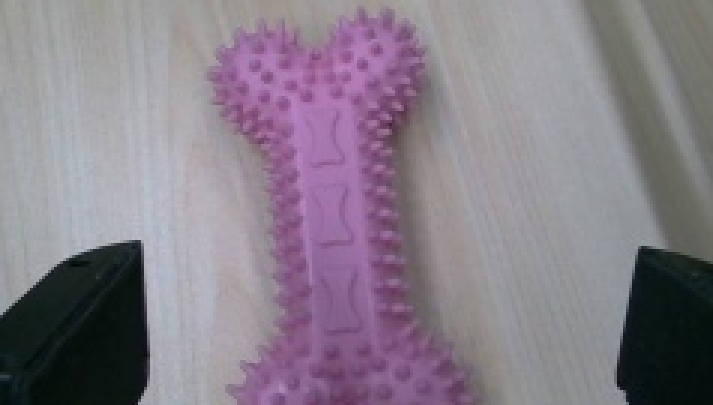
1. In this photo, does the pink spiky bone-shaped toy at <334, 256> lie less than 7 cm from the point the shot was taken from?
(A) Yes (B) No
B
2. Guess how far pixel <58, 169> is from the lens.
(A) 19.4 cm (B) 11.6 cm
A
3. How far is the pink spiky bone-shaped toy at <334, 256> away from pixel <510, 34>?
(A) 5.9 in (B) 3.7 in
B
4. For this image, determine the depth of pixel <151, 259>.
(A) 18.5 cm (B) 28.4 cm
A
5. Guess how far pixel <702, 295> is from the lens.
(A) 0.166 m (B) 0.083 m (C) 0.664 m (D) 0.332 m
B
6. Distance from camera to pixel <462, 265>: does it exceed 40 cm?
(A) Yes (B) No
B
